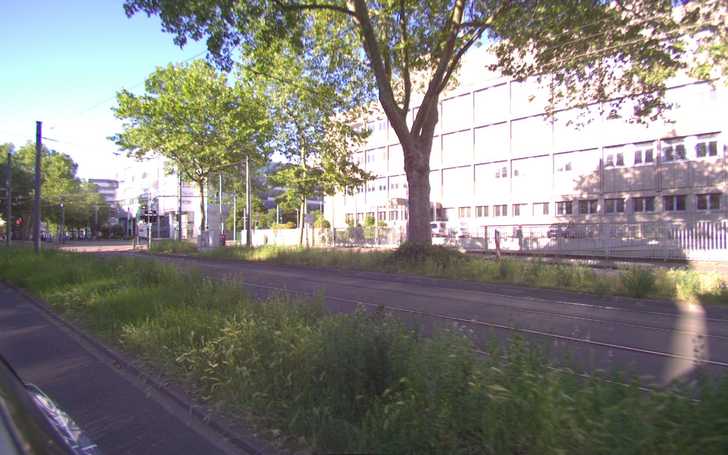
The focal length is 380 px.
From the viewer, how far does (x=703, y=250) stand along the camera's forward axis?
57.3ft

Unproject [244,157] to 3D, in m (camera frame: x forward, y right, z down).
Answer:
(28.84, -8.70, -5.13)

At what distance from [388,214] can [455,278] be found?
154 ft

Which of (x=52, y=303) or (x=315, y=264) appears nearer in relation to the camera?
(x=52, y=303)

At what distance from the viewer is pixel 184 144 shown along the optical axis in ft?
84.2

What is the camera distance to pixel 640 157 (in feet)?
144

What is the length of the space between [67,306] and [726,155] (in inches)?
1806

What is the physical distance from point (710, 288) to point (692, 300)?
0.71 metres

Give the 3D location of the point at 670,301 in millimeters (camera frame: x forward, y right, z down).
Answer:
(7596, 6272, 1464)

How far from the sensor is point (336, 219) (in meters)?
65.7

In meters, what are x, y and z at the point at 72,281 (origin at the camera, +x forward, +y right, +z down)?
(9.25, -6.98, 1.32)

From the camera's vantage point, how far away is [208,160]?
93.4ft

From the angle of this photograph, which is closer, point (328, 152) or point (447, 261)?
point (447, 261)

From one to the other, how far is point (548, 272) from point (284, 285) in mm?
7402

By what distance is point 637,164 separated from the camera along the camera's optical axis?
3718 centimetres

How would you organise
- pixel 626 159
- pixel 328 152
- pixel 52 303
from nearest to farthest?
pixel 52 303 → pixel 328 152 → pixel 626 159

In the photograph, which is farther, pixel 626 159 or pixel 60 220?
pixel 60 220

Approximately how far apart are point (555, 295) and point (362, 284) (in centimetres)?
518

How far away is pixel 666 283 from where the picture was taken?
29.3 feet

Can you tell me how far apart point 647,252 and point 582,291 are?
1404cm

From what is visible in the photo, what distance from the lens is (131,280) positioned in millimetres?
8666

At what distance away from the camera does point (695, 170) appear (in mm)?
34154

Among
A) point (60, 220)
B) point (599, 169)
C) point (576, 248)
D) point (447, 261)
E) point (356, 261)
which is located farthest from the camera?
point (60, 220)
